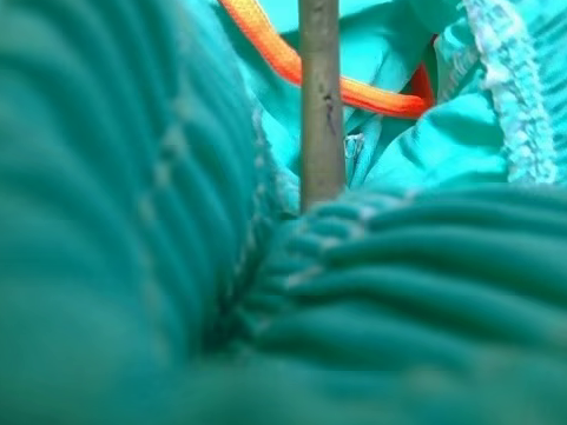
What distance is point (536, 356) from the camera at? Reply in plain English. About 75 millimeters from the camera.
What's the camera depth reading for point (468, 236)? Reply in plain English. About 67 millimeters.
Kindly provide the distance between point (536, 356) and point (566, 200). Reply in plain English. approx 27 millimeters
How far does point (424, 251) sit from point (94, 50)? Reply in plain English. My estimate is 54 millimeters.
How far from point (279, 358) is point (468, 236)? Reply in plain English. That's roughly 32 millimeters.
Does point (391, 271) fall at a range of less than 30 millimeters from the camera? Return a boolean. false
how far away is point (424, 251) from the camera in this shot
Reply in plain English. Roughly 68 millimeters from the viewpoint.
